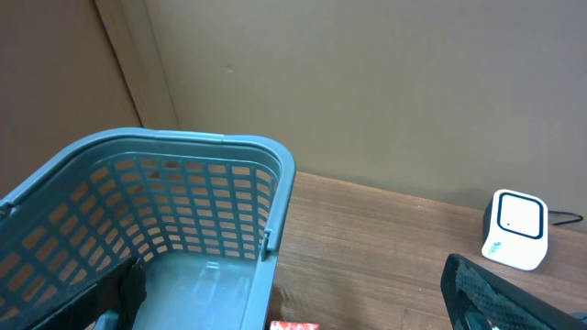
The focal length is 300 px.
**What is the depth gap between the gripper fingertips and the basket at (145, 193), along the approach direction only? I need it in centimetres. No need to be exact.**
Roughly 32 cm.

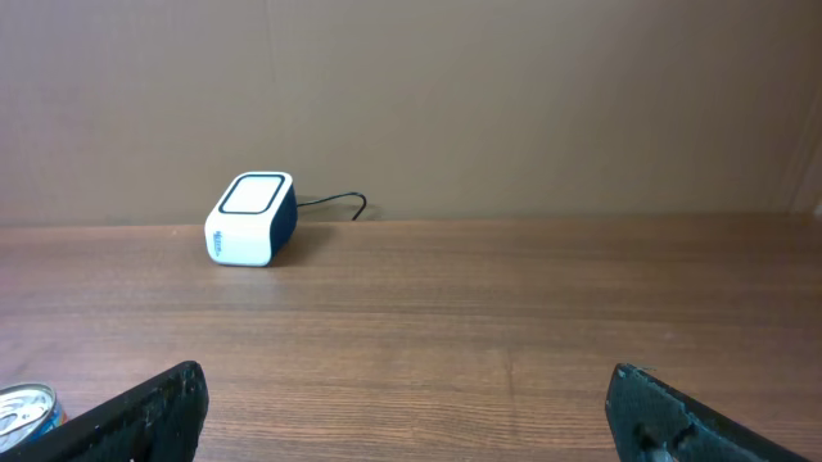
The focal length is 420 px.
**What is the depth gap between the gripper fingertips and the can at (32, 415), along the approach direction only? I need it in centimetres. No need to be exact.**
Roughly 13 cm.

